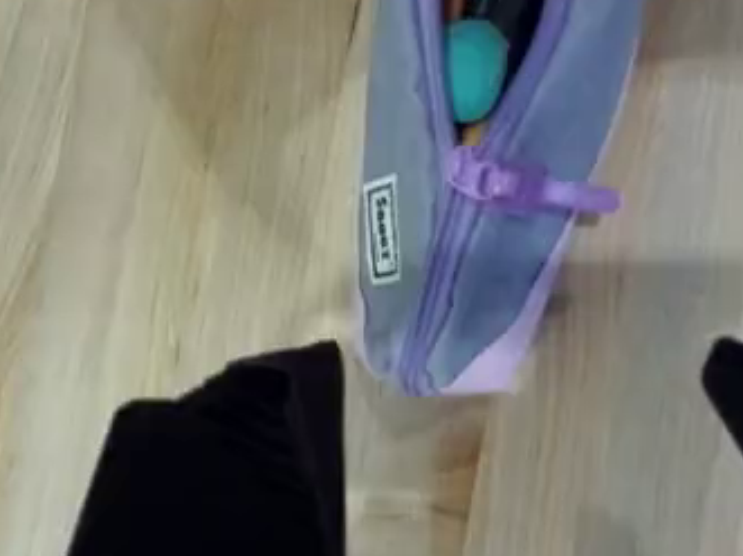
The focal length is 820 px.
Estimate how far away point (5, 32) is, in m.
0.418
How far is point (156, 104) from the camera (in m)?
0.396
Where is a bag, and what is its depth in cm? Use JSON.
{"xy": [472, 207], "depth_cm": 26.0}
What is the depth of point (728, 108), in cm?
33.5
